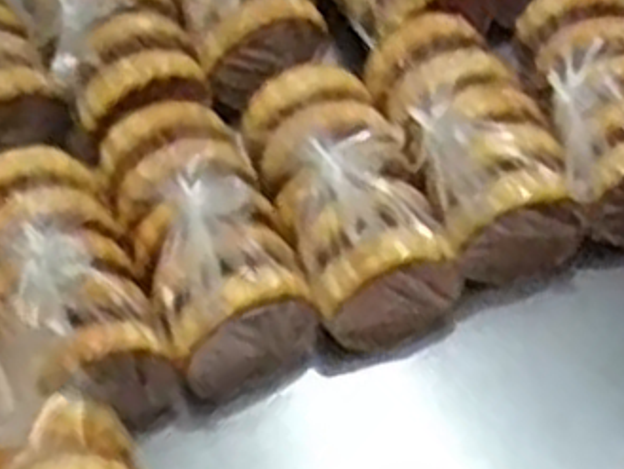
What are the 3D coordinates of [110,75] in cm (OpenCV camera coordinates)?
(-11.2, -9.0, 77.0)

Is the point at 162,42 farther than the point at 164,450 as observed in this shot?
Yes

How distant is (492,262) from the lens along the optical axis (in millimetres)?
716

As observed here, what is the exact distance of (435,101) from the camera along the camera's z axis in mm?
736

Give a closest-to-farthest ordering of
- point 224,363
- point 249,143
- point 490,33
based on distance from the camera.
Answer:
1. point 224,363
2. point 249,143
3. point 490,33

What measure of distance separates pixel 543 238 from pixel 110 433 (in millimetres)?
246

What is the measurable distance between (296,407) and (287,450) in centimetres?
2.7

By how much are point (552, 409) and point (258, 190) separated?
0.200m

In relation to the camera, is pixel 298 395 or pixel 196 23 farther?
pixel 196 23

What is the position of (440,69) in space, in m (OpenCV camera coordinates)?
(0.072, -0.092, 0.749)

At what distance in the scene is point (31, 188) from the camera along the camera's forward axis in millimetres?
710

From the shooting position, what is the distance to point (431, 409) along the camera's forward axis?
704 millimetres

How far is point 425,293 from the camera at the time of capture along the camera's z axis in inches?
27.55

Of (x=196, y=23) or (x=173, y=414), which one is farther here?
(x=196, y=23)

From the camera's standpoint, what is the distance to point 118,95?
0.768m

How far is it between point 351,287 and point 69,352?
0.142m

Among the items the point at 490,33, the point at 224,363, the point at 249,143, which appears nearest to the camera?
the point at 224,363

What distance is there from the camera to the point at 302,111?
2.435ft

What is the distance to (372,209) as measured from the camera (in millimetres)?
688

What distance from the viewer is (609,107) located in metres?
0.726

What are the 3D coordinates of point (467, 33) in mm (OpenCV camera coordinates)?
(90, -116, 773)

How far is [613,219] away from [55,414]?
31.6 centimetres

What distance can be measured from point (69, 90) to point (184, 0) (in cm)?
10.1
